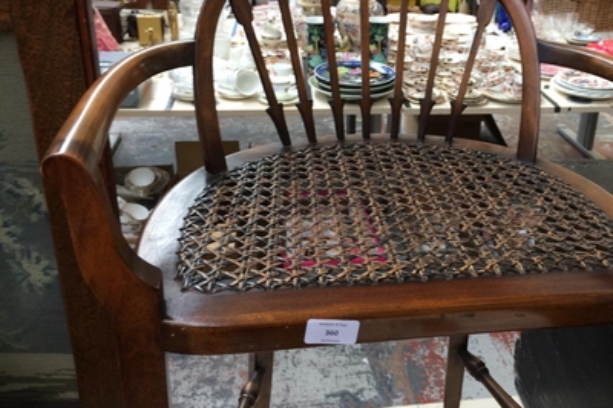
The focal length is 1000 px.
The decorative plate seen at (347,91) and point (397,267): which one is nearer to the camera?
Point (397,267).
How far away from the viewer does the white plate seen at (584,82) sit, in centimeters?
380cm.
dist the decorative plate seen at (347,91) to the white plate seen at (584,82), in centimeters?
94cm.
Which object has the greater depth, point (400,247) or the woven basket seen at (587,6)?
The woven basket seen at (587,6).
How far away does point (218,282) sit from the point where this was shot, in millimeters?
2168mm.
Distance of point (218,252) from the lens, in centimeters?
221cm.
